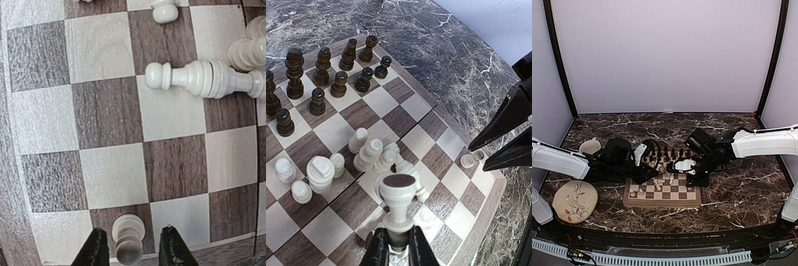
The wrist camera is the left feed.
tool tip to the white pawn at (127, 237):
0.9 centimeters
